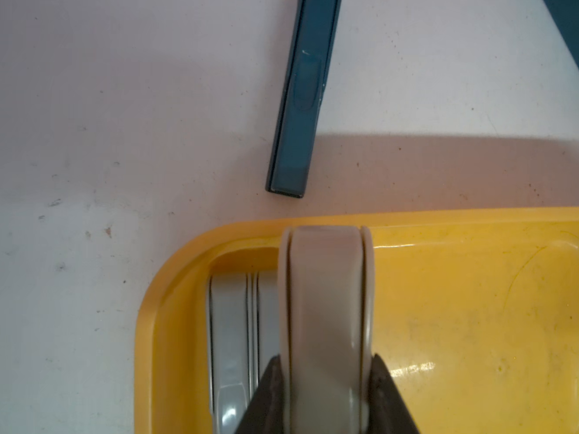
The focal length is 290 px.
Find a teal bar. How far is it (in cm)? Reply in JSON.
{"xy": [303, 82], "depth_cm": 17.9}
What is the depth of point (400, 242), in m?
0.222
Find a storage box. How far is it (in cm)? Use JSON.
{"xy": [491, 313], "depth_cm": 23.9}
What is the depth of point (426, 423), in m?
0.231
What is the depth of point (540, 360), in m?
0.248
